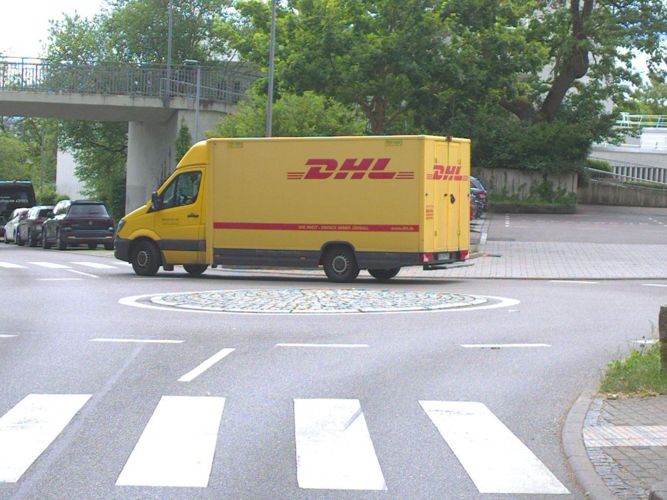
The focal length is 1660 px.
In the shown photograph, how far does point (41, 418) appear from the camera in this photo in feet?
38.1

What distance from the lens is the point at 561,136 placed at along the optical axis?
2435 inches

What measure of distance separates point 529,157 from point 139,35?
18.4m

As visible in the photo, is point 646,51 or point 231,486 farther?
point 646,51

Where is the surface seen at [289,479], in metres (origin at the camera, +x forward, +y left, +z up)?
(9.42, 0.25, -1.30)

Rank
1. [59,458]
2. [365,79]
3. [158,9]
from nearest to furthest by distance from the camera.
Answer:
[59,458] < [365,79] < [158,9]

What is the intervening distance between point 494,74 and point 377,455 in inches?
1181

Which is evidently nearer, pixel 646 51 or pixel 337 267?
pixel 337 267

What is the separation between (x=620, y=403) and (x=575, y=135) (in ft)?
163

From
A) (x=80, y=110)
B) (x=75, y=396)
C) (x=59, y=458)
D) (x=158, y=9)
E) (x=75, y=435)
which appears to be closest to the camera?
(x=59, y=458)

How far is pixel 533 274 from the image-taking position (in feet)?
106

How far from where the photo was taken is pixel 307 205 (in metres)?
30.7

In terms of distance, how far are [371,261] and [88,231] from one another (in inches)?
966

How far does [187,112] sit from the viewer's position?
61.8 meters

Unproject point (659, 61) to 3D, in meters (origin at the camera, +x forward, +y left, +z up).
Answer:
(61.93, -12.17, 6.99)

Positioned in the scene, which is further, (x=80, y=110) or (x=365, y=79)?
(x=80, y=110)

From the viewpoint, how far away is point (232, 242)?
31.5 metres

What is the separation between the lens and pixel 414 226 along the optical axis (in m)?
29.7

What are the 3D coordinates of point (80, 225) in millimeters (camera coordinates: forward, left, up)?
(53796, 8220, 793)

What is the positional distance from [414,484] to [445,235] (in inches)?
799

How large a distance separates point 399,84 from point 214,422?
2895cm

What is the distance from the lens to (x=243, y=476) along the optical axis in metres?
9.43

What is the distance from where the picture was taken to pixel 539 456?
10459 millimetres
